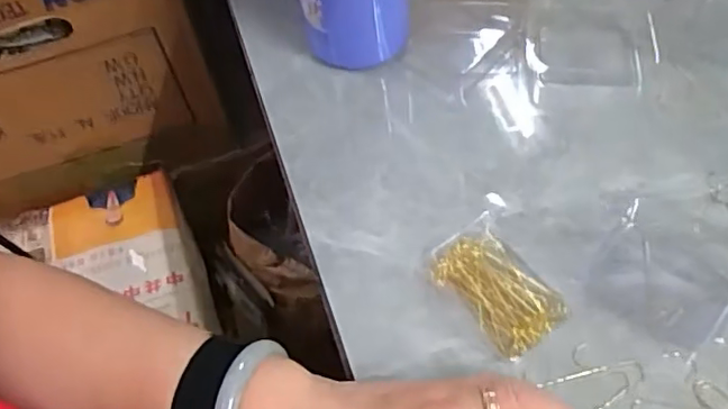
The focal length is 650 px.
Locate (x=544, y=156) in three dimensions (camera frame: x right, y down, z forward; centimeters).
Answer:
(11.9, -3.1, 42.9)

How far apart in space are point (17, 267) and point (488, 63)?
33.1 cm

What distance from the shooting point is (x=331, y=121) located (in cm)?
46.3

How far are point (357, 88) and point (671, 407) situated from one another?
0.946ft

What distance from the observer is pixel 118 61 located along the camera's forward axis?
2.301ft

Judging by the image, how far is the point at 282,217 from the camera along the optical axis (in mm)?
788

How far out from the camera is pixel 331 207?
420mm

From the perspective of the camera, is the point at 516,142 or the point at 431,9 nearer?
the point at 516,142

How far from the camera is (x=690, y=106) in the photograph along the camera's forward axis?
1.455 ft

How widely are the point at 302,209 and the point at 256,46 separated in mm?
167

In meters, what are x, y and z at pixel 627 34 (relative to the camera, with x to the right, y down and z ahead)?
(0.195, -0.126, 0.482)

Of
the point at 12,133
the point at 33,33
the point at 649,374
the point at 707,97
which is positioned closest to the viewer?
the point at 649,374

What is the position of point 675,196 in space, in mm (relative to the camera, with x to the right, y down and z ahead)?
(194, -5, 406)

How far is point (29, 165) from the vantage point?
0.781 m

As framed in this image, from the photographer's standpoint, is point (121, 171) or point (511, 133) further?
point (121, 171)

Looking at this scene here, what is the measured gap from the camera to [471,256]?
0.378m

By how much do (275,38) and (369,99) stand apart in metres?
0.104

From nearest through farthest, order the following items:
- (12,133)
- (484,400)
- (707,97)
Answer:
(484,400) < (707,97) < (12,133)

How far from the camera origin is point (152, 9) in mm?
671

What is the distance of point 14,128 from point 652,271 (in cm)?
67.9

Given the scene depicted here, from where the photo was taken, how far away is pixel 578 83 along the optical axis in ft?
1.510

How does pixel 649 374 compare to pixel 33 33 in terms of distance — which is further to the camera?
pixel 33 33

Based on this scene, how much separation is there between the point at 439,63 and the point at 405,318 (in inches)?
7.92
